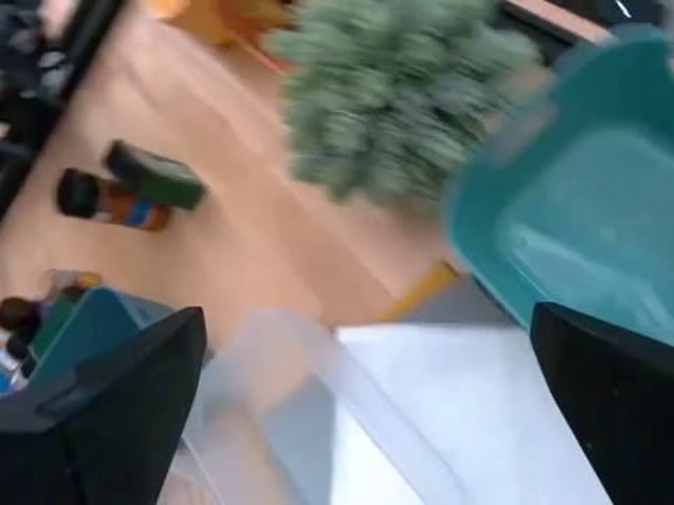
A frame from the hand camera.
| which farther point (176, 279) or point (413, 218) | Point (176, 279) |
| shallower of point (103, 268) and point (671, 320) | Point (671, 320) |
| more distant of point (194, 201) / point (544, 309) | Point (194, 201) |
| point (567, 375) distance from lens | 0.094 m |
